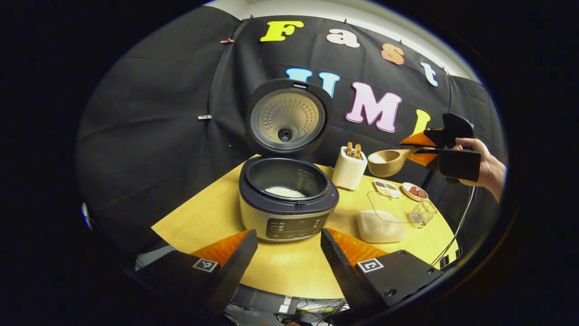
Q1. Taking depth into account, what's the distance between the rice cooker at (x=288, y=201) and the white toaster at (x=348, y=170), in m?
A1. 0.408 meters

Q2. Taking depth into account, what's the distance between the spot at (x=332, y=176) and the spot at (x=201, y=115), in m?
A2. 0.889 meters

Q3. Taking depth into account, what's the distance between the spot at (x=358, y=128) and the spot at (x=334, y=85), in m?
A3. 0.331 meters

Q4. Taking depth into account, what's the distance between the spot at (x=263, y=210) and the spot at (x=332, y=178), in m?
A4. 0.492 meters

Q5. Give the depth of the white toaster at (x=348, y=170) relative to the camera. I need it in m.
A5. 0.580 meters

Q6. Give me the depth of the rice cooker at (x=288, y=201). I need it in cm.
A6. 26.4 centimeters

